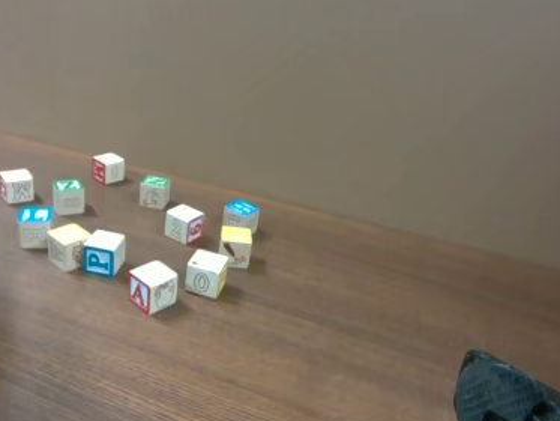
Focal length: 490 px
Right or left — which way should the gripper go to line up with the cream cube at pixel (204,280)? Left
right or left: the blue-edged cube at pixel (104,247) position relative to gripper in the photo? Left
